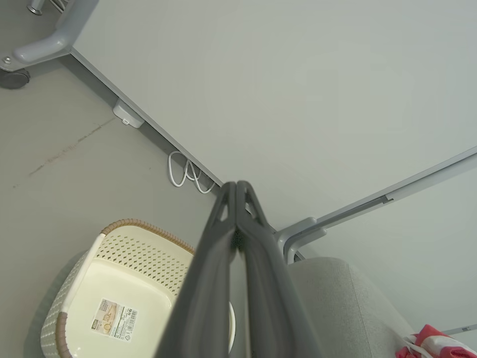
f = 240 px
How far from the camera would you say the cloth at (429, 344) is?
Somewhere near 47 cm.

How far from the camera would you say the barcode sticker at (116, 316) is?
Somewhere near 46 cm.

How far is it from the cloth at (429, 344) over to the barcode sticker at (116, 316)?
About 63 cm, straight-line.

